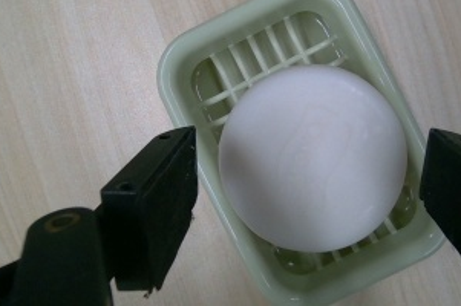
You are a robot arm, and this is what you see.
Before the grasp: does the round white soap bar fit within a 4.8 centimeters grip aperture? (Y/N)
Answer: N
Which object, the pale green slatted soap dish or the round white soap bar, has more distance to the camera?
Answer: pale green slatted soap dish
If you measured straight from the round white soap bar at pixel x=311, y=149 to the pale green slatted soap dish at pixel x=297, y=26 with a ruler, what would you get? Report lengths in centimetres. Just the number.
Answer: 6.3
